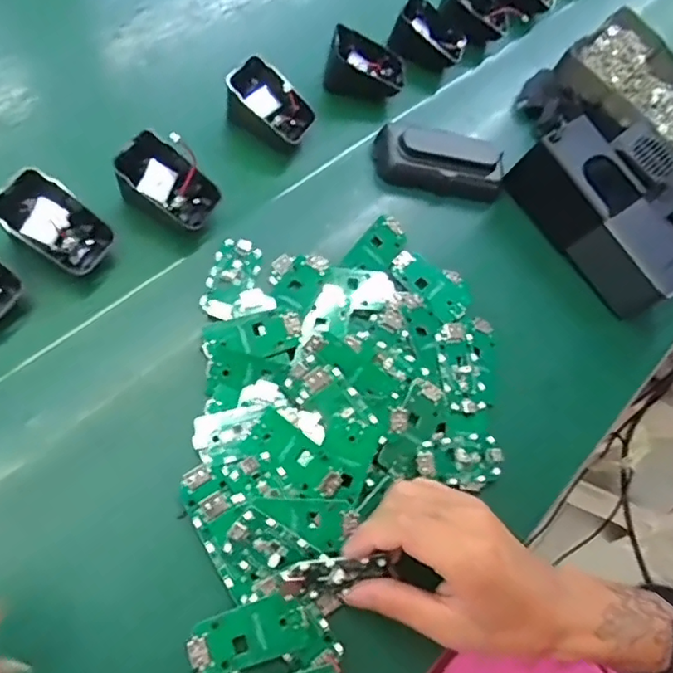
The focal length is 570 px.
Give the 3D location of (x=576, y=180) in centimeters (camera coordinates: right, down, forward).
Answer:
(18.3, -11.9, 44.9)

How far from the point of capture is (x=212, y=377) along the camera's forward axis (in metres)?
0.36

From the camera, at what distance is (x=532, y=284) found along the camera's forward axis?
0.51m

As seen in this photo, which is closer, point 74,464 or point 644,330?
point 74,464

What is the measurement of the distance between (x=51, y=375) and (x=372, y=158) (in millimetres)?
293

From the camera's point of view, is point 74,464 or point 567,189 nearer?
point 74,464

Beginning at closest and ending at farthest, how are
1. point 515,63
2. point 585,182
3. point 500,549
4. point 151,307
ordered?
point 500,549 → point 151,307 → point 585,182 → point 515,63

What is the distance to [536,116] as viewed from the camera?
54.1cm

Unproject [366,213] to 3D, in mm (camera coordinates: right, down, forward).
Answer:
(24, -102, 481)

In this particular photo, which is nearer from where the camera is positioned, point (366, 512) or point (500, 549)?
point (500, 549)

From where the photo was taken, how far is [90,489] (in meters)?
0.33

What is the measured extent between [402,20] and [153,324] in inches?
14.11

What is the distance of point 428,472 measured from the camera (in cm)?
36.6

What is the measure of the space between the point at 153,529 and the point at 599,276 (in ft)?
1.27

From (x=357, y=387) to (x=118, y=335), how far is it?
0.510 ft

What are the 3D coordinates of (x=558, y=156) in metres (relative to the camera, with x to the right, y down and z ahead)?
(0.170, -0.138, 0.451)

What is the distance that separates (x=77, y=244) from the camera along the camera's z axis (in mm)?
373

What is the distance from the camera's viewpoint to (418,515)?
0.982 ft

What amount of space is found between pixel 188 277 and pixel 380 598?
235mm

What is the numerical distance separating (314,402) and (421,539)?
109 millimetres

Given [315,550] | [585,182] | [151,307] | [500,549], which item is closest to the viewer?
[500,549]

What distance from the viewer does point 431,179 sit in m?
0.46

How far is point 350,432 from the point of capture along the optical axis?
35.2 centimetres
